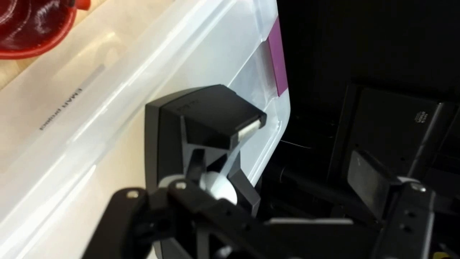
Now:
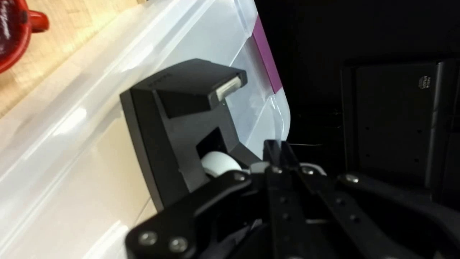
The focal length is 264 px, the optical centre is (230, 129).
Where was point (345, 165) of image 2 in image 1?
[327, 173]
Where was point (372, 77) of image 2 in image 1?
[375, 99]
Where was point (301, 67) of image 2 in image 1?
[311, 72]
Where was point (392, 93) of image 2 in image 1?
[389, 119]
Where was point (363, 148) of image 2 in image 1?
[348, 161]
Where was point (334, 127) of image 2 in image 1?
[327, 135]
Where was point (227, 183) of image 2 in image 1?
on the gripper
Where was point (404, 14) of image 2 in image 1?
[421, 49]
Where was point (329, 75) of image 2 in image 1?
[335, 87]
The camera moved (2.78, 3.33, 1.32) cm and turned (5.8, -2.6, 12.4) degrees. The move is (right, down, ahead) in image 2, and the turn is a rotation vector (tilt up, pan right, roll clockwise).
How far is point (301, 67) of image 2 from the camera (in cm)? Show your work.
Same point in image 1: (311, 72)
Lens distortion: small
Corrected for the turn = (311, 72) rotated by (-5.8, 2.6, -12.4) degrees = (311, 82)
Disparity in y = 82 - 67 = 15 px
Pixels from centre = 82 - 129 = -47 px
Depth = (focal length * move down - pixels from centre * move ahead) / disparity = (264 * 3.33 - (-47) * 1.32) / 15 = (879.12 - (-62.04)) / 15 = 941.16 / 15 = 62.7 cm
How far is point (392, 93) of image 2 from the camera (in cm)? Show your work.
Same point in image 1: (389, 119)
Lens distortion: small
Corrected for the turn = (389, 119) rotated by (-5.8, 2.6, -12.4) degrees = (402, 110)
Disparity in y = 110 - 93 = 17 px
Pixels from centre = 110 - 129 = -19 px
Depth = (focal length * move down - pixels from centre * move ahead) / disparity = (264 * 3.33 - (-19) * 1.32) / 17 = (879.12 - (-25.08)) / 17 = 904.2 / 17 = 53.2 cm
